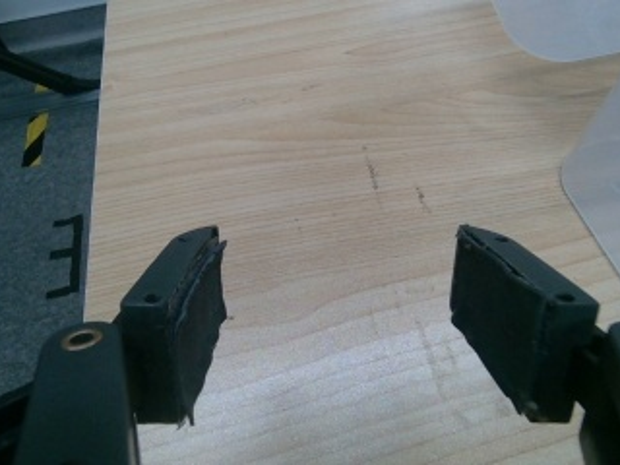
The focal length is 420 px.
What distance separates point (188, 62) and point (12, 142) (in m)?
1.05

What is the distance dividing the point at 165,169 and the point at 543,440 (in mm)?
213

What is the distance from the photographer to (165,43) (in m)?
0.28

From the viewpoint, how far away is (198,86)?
0.26 metres

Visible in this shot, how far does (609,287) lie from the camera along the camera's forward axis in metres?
0.19

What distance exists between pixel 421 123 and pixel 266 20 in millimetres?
139

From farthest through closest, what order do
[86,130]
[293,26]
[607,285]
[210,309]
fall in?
[86,130] > [293,26] > [607,285] > [210,309]

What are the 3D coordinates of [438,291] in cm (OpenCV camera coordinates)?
(5.7, 2.6, 18.9)

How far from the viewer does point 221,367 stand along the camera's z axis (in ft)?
0.57

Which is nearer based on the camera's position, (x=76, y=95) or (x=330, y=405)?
(x=330, y=405)

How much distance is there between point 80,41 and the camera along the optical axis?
49.13 inches

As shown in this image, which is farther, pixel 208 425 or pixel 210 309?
pixel 208 425

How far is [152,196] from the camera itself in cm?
22.1

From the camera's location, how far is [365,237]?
8.04 inches

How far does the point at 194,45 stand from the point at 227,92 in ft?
0.18

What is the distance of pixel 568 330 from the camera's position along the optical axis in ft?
0.24

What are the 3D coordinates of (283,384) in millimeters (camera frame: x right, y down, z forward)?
(-11, 62, 171)

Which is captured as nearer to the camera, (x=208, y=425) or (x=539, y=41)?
(x=208, y=425)

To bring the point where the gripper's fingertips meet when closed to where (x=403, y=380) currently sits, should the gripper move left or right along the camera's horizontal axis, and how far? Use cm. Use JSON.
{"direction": "right", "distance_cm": 3.1}

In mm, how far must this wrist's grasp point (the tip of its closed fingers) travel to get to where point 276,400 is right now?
84

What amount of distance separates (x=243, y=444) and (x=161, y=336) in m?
0.11

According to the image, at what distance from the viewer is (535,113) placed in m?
0.24

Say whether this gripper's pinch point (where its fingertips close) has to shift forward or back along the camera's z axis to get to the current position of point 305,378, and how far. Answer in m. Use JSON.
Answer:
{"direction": "forward", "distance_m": 0.059}

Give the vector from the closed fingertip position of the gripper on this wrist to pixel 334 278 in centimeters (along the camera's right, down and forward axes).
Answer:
(0.5, 1.5, 8.1)

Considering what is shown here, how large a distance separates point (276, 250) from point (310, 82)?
0.389ft

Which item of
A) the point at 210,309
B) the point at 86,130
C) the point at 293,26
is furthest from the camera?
the point at 86,130

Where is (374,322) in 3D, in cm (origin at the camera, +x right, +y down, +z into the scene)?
(2.8, 3.9, 18.3)
